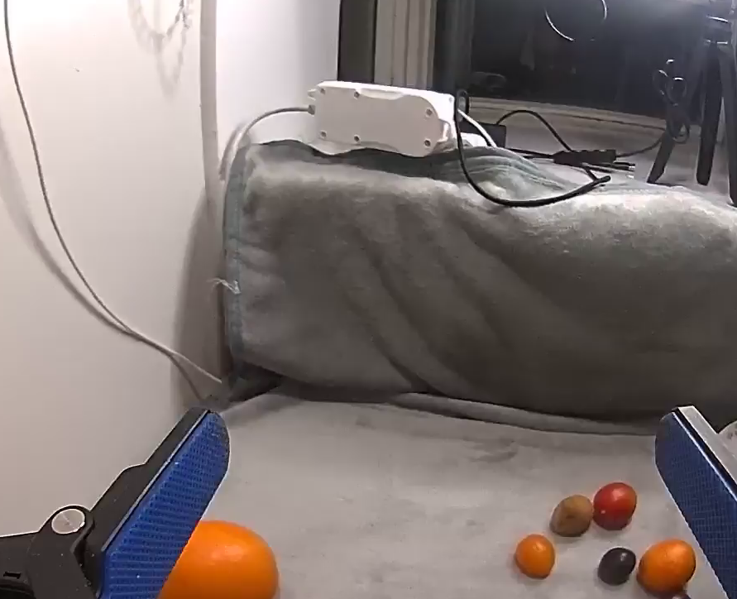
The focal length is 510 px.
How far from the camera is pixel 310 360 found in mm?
430

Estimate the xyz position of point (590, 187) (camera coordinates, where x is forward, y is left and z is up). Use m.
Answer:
(0.358, -0.169, 0.086)

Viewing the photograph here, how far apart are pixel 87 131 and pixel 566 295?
35.1cm

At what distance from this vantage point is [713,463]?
0.076 meters

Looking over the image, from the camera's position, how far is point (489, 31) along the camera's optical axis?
1.003 meters

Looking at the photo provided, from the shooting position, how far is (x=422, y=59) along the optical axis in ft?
3.359

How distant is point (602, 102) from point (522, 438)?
3.024 ft

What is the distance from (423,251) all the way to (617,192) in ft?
0.518

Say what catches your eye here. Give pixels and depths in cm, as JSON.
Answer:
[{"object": "tripod", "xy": [720, 58], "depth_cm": 35.2}, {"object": "grey blanket", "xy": [387, 507], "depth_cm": 34.2}, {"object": "white power strip", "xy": [383, 118], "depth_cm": 39.1}]

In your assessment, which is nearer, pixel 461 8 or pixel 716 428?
pixel 716 428

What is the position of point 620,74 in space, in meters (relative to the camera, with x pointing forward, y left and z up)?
(0.963, -0.559, 0.507)

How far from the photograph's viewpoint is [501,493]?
13.65 inches

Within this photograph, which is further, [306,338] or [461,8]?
[461,8]

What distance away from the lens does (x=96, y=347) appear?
1.034ft

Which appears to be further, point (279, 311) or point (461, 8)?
point (461, 8)

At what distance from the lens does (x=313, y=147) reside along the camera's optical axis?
1.501 ft

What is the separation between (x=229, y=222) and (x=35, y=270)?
0.588ft

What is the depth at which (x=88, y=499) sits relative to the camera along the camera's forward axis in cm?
30.4
